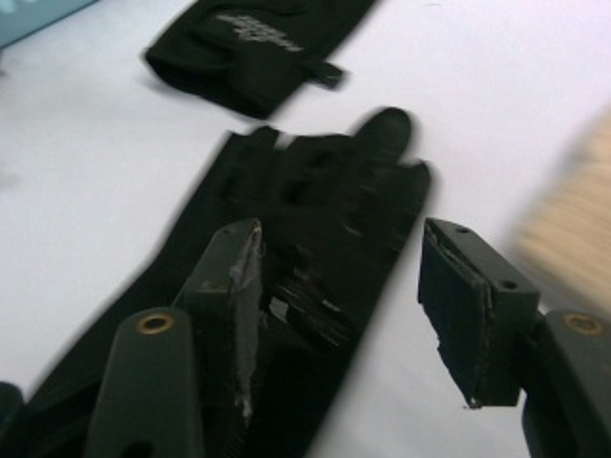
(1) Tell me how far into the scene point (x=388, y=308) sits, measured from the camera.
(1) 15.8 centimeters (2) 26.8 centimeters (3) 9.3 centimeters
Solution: (1)
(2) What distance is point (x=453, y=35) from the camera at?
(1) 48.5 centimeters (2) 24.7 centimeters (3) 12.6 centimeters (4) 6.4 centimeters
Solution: (2)
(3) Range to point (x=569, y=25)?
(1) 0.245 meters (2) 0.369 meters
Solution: (1)
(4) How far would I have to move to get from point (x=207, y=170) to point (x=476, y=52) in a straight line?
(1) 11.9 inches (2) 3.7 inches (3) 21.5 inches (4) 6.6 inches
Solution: (4)
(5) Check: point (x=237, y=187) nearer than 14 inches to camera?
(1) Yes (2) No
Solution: (1)
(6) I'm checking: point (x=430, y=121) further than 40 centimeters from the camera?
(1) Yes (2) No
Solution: (2)
